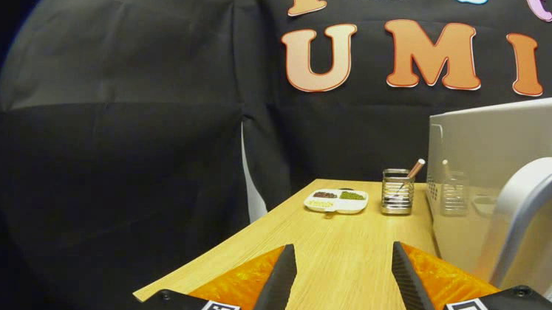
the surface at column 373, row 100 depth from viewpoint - 79.4 cm.
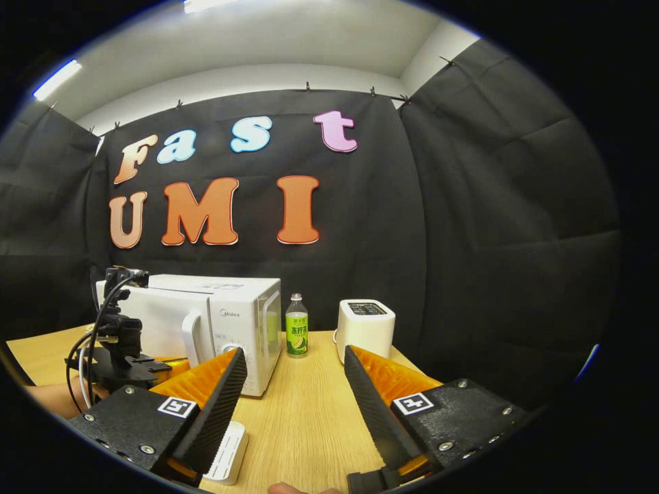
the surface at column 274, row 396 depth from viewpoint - 33.9 cm.
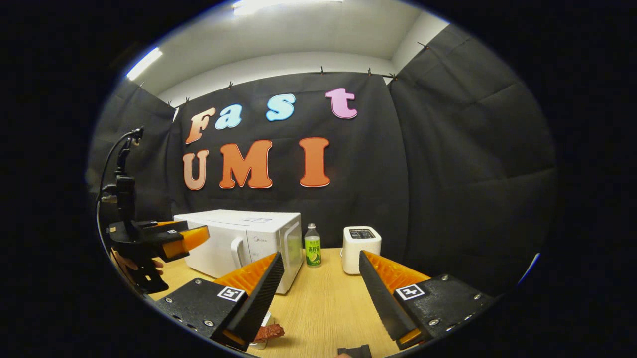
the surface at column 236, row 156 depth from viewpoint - 83.0 cm.
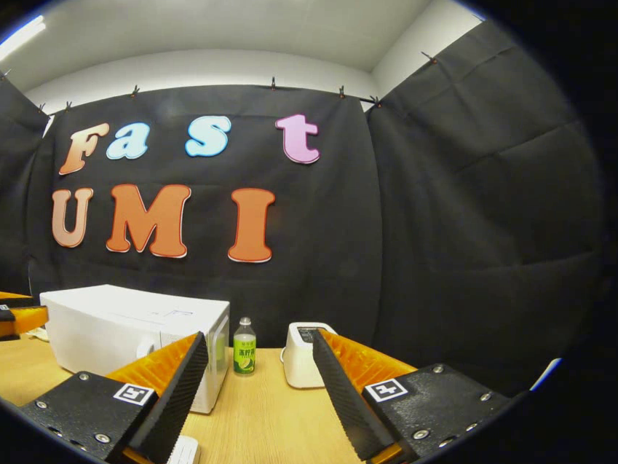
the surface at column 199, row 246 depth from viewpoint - 74.3 cm.
